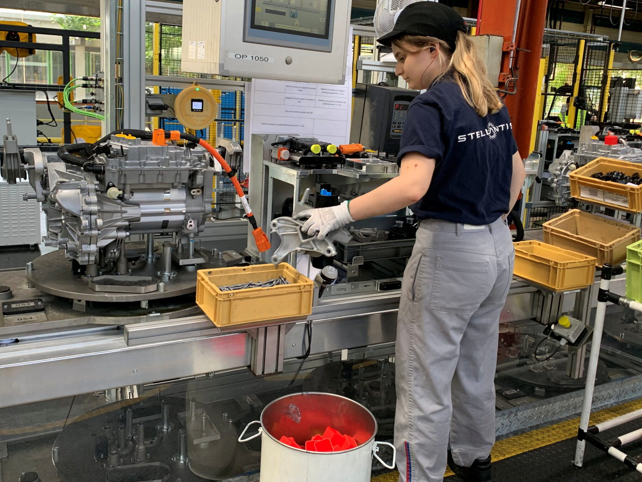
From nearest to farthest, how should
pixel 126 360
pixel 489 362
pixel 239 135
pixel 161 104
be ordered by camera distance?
1. pixel 126 360
2. pixel 489 362
3. pixel 161 104
4. pixel 239 135

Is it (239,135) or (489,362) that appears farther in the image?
(239,135)

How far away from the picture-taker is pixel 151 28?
582 centimetres

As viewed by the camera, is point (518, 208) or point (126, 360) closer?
point (126, 360)

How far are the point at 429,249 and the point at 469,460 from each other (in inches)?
36.6

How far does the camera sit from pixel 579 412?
10.3ft

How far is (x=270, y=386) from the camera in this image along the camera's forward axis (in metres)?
3.01

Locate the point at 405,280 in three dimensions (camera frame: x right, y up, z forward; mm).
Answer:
(283, -132, 2001)

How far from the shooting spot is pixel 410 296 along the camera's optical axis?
1975 mm

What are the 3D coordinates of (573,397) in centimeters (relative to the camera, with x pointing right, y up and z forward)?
(131, -81, 311)

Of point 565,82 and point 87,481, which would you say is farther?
point 565,82

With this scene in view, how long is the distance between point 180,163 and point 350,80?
1509mm

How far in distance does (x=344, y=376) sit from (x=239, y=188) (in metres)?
1.51

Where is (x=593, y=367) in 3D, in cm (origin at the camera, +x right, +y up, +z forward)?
(116, -54, 257)

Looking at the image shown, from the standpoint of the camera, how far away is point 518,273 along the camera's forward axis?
8.60ft

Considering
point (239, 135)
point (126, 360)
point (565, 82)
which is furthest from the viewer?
point (565, 82)

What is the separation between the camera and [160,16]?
1110 cm

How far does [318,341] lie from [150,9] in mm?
2244

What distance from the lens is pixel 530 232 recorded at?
3.54m

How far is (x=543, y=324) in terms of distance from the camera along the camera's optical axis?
281 centimetres

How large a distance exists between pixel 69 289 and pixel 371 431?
3.40 feet

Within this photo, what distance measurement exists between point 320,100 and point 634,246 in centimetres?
164

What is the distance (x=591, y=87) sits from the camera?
29.9ft
